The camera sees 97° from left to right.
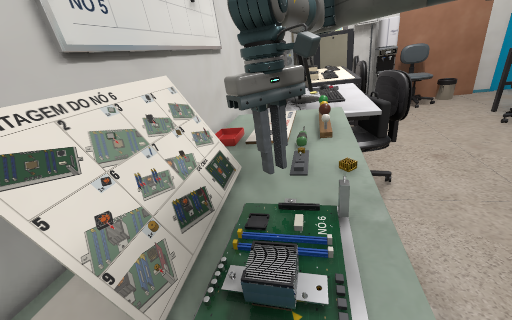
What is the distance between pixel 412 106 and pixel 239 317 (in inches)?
171.98

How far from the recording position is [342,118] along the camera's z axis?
3.030 feet

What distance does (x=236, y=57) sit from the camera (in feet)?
4.087

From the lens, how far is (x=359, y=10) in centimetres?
47.3

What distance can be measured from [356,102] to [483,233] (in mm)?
1027

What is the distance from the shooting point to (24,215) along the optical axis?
22.0 centimetres

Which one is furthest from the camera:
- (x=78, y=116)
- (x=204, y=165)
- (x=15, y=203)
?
(x=204, y=165)

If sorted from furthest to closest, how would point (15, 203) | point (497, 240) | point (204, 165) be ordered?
point (497, 240) → point (204, 165) → point (15, 203)

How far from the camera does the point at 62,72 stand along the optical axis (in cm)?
38.8

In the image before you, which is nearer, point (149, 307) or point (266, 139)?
point (149, 307)

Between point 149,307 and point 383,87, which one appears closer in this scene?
point 149,307

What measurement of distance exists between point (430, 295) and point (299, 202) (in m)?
1.039

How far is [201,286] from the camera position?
0.314 metres

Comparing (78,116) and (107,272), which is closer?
(107,272)

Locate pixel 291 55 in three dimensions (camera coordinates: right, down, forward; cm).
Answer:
(36.3, -106.8, 230.1)

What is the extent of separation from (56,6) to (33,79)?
0.131m

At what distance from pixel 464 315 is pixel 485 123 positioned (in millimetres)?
2734

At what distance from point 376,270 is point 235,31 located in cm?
129.9

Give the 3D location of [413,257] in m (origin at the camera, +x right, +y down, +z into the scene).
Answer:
(0.839, 0.519, 1.199)

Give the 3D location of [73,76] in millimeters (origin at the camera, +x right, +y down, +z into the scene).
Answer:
(-329, -150, 406)

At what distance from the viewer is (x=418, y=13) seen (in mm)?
3576

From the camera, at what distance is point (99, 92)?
1.201 ft

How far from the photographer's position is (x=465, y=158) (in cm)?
201.5
